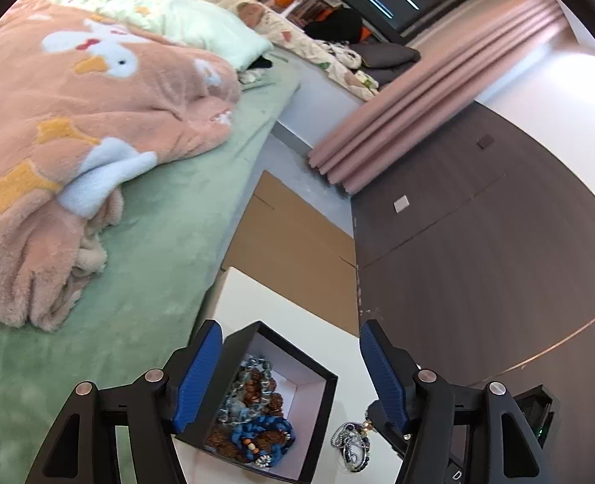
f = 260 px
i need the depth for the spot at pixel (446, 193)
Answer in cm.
~108.4 centimetres
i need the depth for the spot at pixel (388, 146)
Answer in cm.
~143.4 centimetres
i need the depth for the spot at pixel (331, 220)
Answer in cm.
~144.5 centimetres
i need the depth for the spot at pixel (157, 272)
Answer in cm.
~22.0 centimetres
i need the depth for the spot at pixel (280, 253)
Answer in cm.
~101.8 centimetres
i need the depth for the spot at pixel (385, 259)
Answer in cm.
~120.7 centimetres
